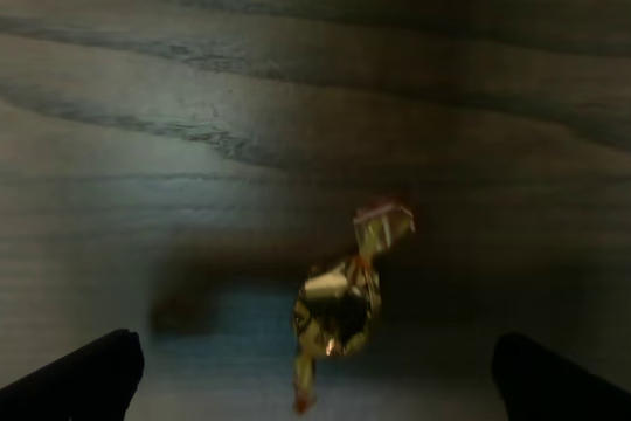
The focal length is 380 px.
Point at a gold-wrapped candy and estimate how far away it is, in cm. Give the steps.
Position in the image: (338, 306)
Edges: (301, 286), (375, 319)
Apparent size = √((375 - 301)² + (319 - 286)²) = 81 px
Actual size ≈ 2.0 cm
Depth = focal length · actual size / apparent size = 380 · 2.0 / 81 = 9.4 cm
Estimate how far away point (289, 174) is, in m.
0.096
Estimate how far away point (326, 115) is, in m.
0.092
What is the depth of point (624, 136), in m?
0.093
